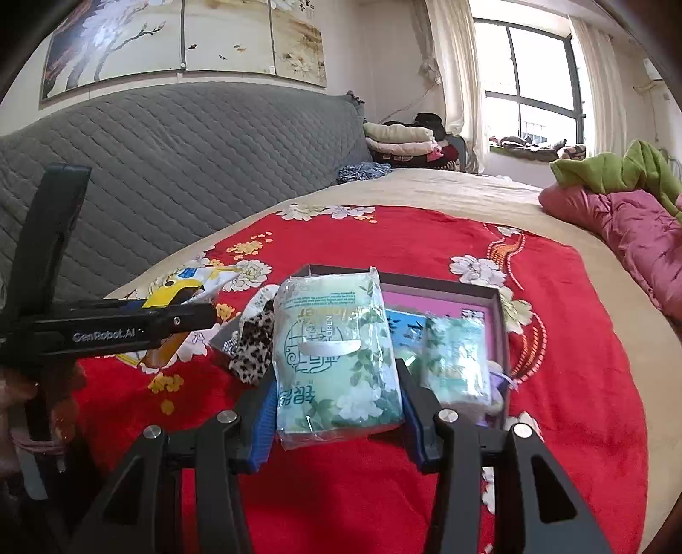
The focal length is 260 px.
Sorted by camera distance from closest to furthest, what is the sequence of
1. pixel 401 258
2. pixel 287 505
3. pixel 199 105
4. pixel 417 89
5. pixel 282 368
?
pixel 282 368 < pixel 287 505 < pixel 401 258 < pixel 199 105 < pixel 417 89

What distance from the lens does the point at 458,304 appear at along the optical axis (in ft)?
1.11

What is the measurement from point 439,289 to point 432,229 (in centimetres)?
25.7

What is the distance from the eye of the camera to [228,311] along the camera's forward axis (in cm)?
37.1

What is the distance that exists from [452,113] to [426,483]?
9.103 feet

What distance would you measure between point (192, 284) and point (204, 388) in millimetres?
125

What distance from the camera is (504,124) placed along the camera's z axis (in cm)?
218.6

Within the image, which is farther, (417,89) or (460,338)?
(417,89)

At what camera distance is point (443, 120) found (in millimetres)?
2009

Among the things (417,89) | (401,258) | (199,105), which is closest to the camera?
(401,258)

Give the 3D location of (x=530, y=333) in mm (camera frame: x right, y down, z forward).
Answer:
(242, 45, 263)

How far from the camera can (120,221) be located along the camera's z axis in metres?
0.47

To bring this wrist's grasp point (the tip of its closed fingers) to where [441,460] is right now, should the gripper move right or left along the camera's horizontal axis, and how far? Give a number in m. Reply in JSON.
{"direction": "right", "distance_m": 0.029}

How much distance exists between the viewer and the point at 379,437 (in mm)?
191

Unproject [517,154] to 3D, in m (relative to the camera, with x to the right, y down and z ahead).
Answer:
(1.804, -1.458, 1.882)

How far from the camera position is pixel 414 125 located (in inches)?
80.69

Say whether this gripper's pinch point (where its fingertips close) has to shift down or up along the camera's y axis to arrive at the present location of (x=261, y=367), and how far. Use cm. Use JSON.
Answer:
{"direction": "down", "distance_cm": 2.1}

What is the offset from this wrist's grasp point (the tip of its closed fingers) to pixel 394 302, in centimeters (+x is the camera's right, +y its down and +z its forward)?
(7.7, -3.1, 23.1)

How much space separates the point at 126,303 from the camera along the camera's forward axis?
0.522 ft

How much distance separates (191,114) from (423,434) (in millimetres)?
942

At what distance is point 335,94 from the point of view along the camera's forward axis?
156.1 centimetres

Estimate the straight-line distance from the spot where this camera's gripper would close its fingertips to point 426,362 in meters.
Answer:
0.09

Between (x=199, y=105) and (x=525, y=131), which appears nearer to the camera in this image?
(x=199, y=105)

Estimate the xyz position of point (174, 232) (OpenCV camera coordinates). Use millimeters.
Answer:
(-461, -185, 619)

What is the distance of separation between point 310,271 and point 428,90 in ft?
8.90

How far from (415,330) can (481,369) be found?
13.7 cm

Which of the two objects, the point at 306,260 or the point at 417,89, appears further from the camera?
the point at 417,89
